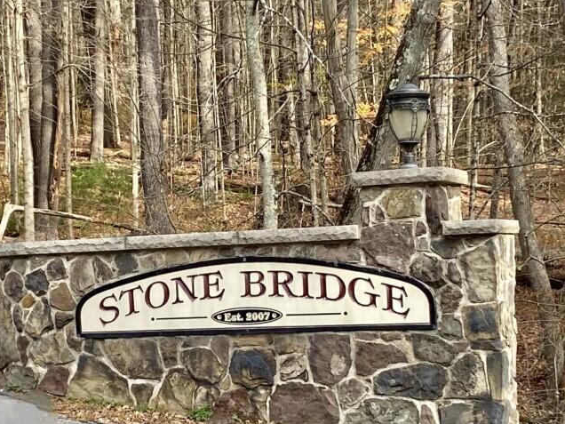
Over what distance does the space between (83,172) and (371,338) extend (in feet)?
55.7

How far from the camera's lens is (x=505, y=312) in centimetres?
726

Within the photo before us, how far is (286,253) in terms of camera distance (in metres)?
7.69

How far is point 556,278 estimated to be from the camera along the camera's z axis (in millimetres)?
16021

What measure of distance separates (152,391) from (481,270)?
9.77 ft

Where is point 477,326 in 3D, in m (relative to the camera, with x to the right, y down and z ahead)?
(1.46, 0.86, 7.19)

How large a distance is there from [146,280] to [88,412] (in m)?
1.22

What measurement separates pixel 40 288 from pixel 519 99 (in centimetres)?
1263

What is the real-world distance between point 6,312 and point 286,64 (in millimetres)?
10559

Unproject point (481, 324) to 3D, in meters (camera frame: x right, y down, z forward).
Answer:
(1.48, 0.84, 7.18)

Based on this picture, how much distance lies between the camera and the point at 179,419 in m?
7.91

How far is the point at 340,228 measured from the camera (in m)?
7.44

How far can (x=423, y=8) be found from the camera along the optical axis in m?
10.4

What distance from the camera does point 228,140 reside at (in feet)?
63.6

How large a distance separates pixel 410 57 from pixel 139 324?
4.37 meters

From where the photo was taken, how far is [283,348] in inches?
304

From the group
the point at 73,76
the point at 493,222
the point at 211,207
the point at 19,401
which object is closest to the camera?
the point at 493,222

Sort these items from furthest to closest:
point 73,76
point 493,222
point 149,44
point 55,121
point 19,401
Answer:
point 73,76 → point 55,121 → point 149,44 → point 19,401 → point 493,222

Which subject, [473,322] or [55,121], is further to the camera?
[55,121]

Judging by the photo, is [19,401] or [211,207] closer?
[19,401]

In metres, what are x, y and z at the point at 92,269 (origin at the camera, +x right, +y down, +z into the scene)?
(-1.67, 0.51, 8.42)

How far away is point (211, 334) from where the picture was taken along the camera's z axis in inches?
313

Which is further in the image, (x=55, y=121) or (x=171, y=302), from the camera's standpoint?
(x=55, y=121)
